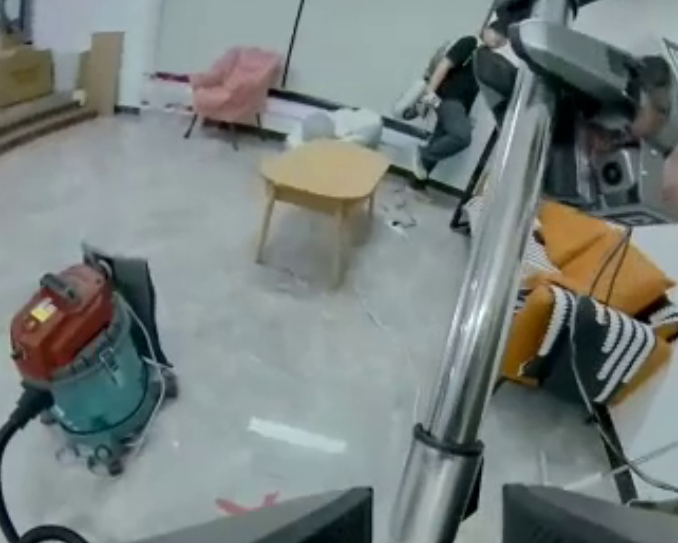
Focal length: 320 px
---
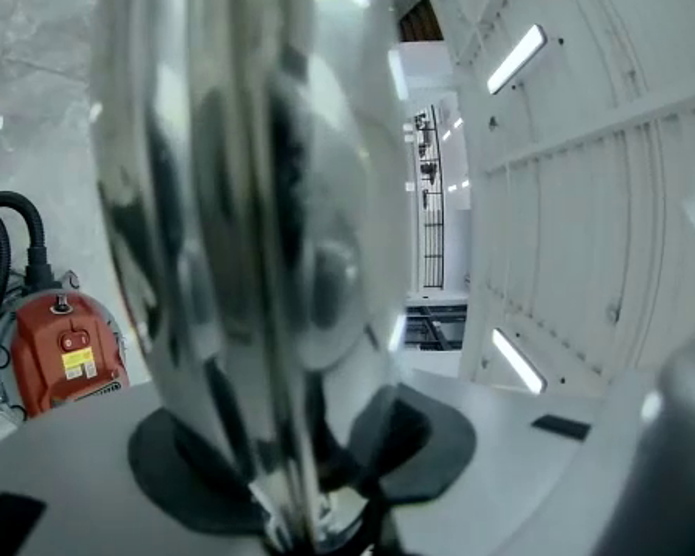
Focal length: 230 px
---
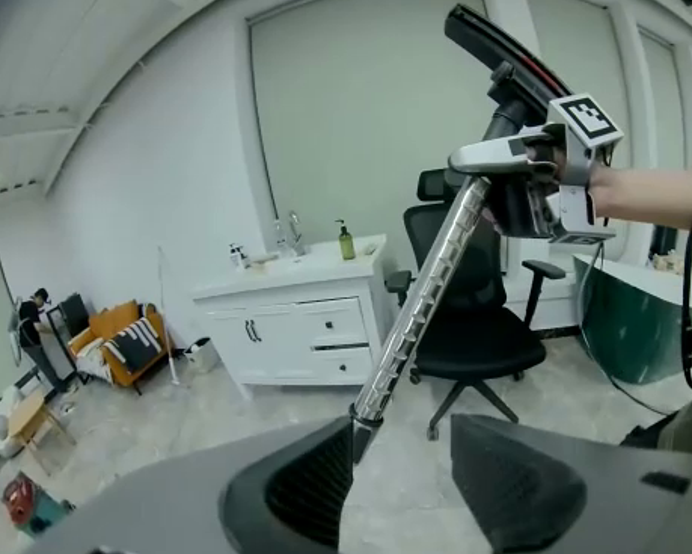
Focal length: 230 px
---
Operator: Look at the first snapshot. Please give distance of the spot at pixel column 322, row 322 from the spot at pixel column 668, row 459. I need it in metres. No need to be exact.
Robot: Best guess: 1.5 m.
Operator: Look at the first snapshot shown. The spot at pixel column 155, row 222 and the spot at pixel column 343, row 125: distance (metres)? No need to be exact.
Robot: roughly 1.7 m
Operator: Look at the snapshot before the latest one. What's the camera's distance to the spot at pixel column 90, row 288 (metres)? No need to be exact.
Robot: 0.5 m or so.
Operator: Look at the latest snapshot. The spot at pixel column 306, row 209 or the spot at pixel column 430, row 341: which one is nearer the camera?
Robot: That would be the spot at pixel column 430, row 341.
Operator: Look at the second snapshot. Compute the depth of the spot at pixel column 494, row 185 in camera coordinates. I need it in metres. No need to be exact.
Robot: That's 3.0 m.
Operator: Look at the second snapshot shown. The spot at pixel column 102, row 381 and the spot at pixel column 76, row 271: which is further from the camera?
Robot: Farther: the spot at pixel column 76, row 271
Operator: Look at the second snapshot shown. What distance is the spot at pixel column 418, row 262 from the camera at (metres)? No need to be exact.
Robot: 8.1 m.
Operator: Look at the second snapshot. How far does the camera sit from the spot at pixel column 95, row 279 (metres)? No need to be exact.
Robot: Roughly 0.5 m.
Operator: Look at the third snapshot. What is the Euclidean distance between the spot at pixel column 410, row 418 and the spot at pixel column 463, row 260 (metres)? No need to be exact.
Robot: Approximately 0.8 m.
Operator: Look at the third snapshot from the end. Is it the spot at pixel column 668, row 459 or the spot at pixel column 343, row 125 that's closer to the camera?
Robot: The spot at pixel column 668, row 459 is the nearer one.
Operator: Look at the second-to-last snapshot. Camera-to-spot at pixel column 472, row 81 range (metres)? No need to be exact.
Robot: 2.7 m, roughly.
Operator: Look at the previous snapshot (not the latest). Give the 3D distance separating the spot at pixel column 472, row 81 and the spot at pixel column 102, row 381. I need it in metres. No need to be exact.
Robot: They're about 4.5 m apart.
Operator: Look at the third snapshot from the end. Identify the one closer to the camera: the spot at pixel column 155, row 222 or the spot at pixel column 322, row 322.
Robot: That's the spot at pixel column 322, row 322.
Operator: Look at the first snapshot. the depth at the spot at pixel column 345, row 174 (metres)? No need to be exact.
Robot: The depth is 1.6 m.
